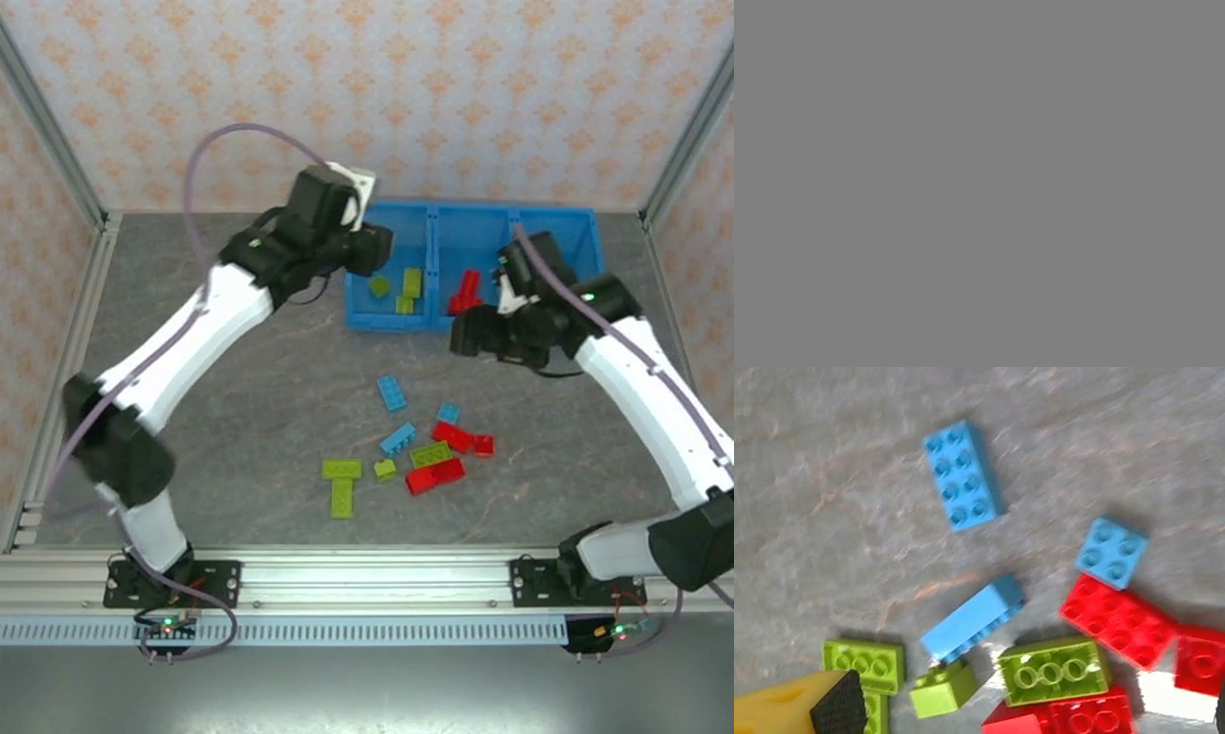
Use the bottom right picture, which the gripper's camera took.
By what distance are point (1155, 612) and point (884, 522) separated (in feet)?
0.647

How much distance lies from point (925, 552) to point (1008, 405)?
11.7cm

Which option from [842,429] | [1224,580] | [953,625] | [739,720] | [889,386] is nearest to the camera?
[739,720]

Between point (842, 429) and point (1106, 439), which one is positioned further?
point (842, 429)

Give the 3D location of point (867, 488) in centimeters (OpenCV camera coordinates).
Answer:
(-7.9, -4.5, 36.6)

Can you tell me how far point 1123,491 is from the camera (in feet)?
0.948

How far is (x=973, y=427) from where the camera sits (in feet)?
1.056

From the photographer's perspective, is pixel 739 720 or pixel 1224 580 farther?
pixel 1224 580

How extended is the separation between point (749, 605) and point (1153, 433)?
34.6 cm

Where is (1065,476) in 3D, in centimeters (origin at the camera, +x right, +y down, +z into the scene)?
(5.4, -4.6, 30.3)

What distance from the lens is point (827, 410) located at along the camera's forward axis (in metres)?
0.371

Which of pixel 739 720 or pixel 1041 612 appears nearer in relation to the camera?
pixel 739 720

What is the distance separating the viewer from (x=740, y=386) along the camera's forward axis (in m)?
0.402

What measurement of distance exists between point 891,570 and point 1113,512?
166 millimetres

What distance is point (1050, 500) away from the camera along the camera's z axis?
1.016 ft

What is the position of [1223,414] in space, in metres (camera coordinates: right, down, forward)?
(0.136, -0.076, 0.258)

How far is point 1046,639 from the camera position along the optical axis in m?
0.326

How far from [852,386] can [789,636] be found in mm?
204

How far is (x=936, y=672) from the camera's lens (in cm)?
33.9

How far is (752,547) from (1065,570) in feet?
0.855

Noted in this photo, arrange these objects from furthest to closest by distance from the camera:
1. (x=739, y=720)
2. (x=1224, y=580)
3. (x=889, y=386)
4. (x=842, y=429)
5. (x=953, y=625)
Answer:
(x=842, y=429) → (x=889, y=386) → (x=953, y=625) → (x=1224, y=580) → (x=739, y=720)

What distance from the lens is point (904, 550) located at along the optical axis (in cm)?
36.1

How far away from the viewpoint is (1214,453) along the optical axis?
0.264 meters
